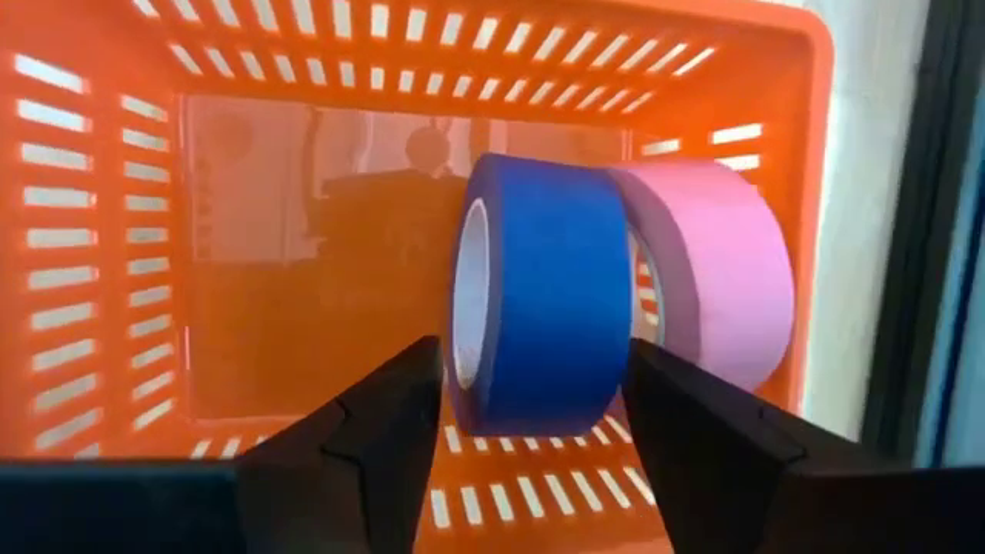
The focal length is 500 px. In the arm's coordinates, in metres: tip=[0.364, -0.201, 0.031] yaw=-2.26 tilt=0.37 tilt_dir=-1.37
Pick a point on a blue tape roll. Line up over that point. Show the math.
Blue tape roll: at (542, 299)
Spot straight below the gripper: (539, 361)
Offset right in the picture ≈ -0.008 m
Offset up in the picture ≈ 0.016 m
Picture right, in the arm's axes = (cos(yaw), sin(yaw)) = (cos(-2.26), sin(-2.26)) = (-0.636, -0.772)
Picture up, in the arm's axes = (-sin(yaw), cos(yaw)) = (0.772, -0.636)
Move = offset right · picture right + offset up · picture up = -0.008 · (-0.636, -0.772) + 0.016 · (0.772, -0.636) = (0.017, -0.004) m
Goal = tip + move = (0.364, -0.201) + (0.017, -0.004) = (0.381, -0.205) m
Distance to move = √(0.017² + (-0.004)²) = 0.017 m
Lined up already (within 0.02 m)? 0.017 < 0.02, so yes
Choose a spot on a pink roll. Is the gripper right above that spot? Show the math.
Pink roll: at (702, 222)
Spot straight below the gripper: (539, 361)
Offset right in the picture ≈ 0.025 m
Offset up in the picture ≈ 0.030 m
Picture right, in the arm's axes = (cos(yaw), sin(yaw)) = (cos(-2.26), sin(-2.26)) = (-0.636, -0.772)
Picture up, in the arm's axes = (-sin(yaw), cos(yaw)) = (0.772, -0.636)
Move = offset right · picture right + offset up · picture up = 0.025 · (-0.636, -0.772) + 0.030 · (0.772, -0.636) = (0.007, -0.038) m
Goal = tip + move = (0.364, -0.201) + (0.007, -0.038) = (0.371, -0.239) m
Distance to move = √(0.007² + (-0.038)²) = 0.039 m
Lined up (within 0.02 m)? 0.039 ≥ 0.02, so no
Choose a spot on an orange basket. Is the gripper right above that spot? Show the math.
Orange basket: at (176, 348)
Spot straight below the gripper: (539, 361)
Offset right in the picture ≈ -0.083 m
Offset up in the picture ≈ -0.001 m
Picture right, in the arm's axes = (cos(yaw), sin(yaw)) = (cos(-2.26), sin(-2.26)) = (-0.636, -0.772)
Picture up, in the arm's axes = (-sin(yaw), cos(yaw)) = (0.772, -0.636)
Move = offset right · picture right + offset up · picture up = -0.083 · (-0.636, -0.772) + (-0.001) · (0.772, -0.636) = (0.052, 0.065) m
Goal = tip + move = (0.364, -0.201) + (0.052, 0.065) = (0.416, -0.136) m
Distance to move = √(0.052² + 0.065²) = 0.083 m
Lined up (within 0.02 m)? 0.083 ≥ 0.02, so no
